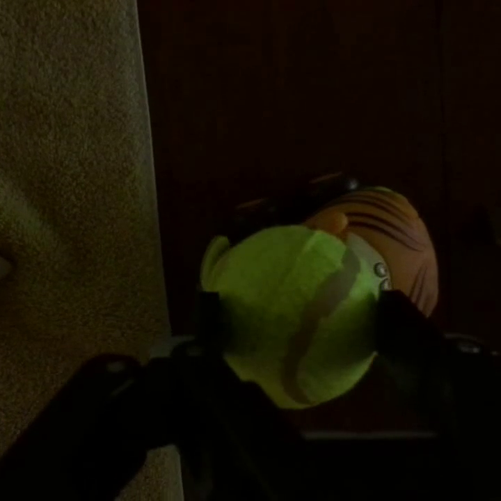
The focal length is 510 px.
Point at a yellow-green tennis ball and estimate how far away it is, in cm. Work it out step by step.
Position in the image: (293, 280)
Edge pixels: (281, 226), (313, 405)
Size in pixels = sqrt((313 - 281)^2 + (405 - 226)^2) = 182 px
True size: about 6.0 cm
Depth = focal length * true size / size in pixels = 510 * 6.0 / 182 = 16.8 cm
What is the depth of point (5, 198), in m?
0.266
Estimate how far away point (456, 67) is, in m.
0.286
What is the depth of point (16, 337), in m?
0.277
